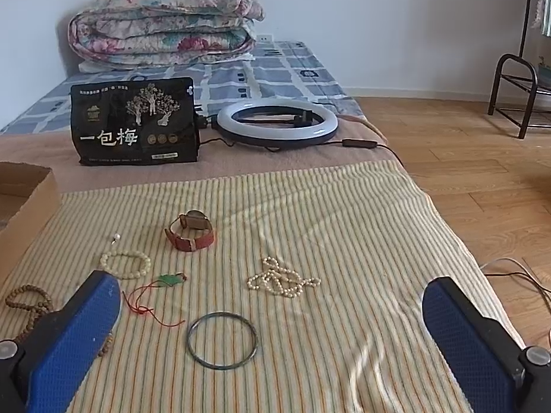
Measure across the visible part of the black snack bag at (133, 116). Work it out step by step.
Physical size ~ 14.7 cm
Endpoints: (131, 81), (136, 164)
Apparent size = sqrt((136 - 131)**2 + (164 - 81)**2) = 83 px
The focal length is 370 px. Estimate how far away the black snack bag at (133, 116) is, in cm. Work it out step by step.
Depth = focal length * physical size / apparent size = 370 * 14.7 / 83 = 65.5 cm
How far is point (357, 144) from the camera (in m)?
0.695
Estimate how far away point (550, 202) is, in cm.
105.4
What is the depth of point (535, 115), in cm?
177.2
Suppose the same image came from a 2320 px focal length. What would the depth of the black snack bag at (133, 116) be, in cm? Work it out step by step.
Depth = focal length * physical size / apparent size = 2320 * 14.7 / 83 = 410.9 cm
